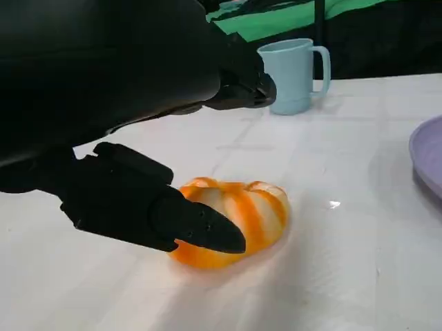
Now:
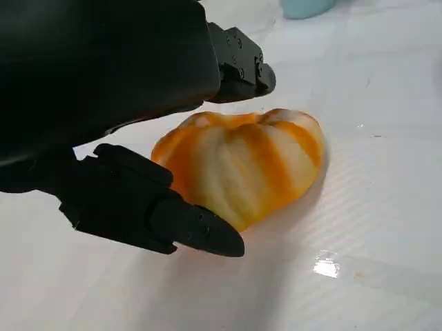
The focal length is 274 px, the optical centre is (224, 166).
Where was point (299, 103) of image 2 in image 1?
[275, 179]
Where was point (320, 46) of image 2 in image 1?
[294, 138]
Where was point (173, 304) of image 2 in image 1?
[168, 319]
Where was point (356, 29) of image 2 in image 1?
[321, 130]
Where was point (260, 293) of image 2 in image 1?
[235, 312]
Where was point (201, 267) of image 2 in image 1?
[191, 293]
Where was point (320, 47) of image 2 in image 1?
[294, 140]
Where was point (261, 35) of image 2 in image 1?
[250, 123]
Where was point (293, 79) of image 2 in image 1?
[272, 161]
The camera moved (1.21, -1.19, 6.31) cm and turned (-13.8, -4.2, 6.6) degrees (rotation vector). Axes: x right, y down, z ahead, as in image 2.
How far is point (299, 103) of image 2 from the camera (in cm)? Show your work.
Same point in image 1: (275, 179)
Lens distortion: small
With the camera's turn undone = (275, 179) rotated by (13.8, 4.2, -6.6) degrees = (295, 105)
Shift in x = 295 - 299 = -4 px, too small to triangulate
Depth: about 21.9 cm
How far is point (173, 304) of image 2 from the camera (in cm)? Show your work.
Same point in image 1: (168, 319)
Lens distortion: small
With the camera's turn undone = (168, 319) rotated by (13.8, 4.2, -6.6) degrees = (205, 244)
Shift in y = 244 - 304 = -60 px
Pixels from centre = 244 - 166 = 78 px
Depth = (focal length * move down - pixels from centre * move ahead) / shift = (274 * (-1.19) - 78 * 6.31) / (-60) = (-326.06 - 492.18) / (-60) = -818.24 / (-60) = 13.6 cm
